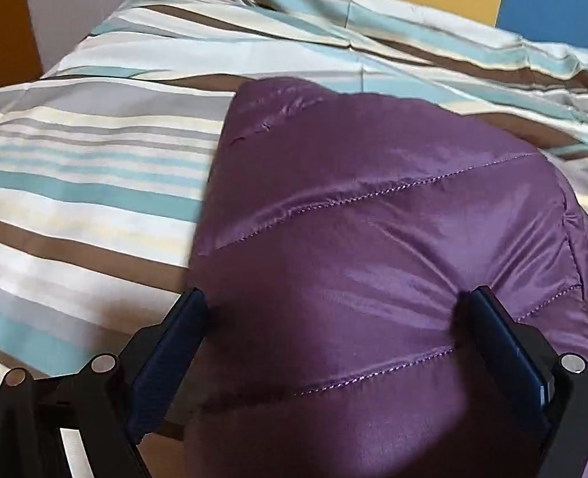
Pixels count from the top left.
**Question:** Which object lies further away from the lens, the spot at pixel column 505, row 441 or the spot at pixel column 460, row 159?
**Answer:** My answer is the spot at pixel column 460, row 159.

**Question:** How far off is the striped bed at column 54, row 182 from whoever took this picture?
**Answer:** 22.6 cm, roughly.

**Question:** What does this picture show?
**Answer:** A gripper's two fingers are at a shiny purple quilted item, possibly a folded jacket, lying on striped fabric.

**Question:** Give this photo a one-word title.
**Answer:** Gripping

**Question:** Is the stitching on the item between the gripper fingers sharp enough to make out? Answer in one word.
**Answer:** Yes

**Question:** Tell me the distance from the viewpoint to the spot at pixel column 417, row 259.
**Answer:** It's about 10.4 cm away.

